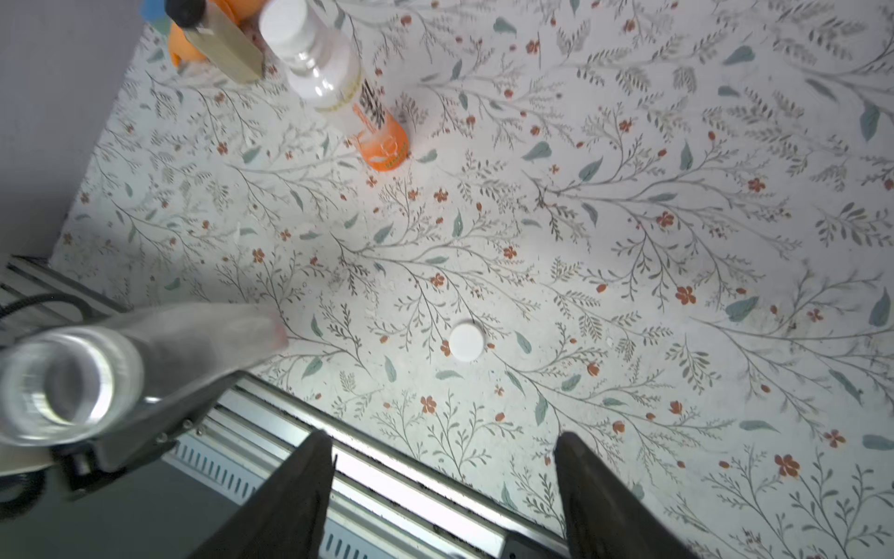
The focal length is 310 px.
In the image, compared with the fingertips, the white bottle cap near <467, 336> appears higher.
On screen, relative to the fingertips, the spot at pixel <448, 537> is lower.
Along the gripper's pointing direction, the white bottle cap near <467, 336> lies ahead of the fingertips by 223 mm.
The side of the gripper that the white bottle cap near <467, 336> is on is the right.
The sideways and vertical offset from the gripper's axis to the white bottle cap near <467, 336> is 24 mm right and 128 mm down.
